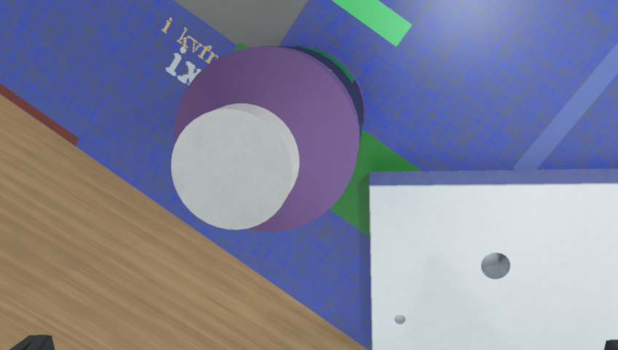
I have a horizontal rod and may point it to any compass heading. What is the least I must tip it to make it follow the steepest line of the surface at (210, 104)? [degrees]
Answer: 58
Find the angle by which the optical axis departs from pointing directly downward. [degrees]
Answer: 15
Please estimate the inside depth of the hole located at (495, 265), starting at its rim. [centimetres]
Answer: 1.4
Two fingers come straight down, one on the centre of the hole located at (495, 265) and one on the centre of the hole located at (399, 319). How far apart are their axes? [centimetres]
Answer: 4.9
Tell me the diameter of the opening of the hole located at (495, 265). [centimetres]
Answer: 1.2
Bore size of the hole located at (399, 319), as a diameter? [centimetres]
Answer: 0.5
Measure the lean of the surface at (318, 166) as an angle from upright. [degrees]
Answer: 32
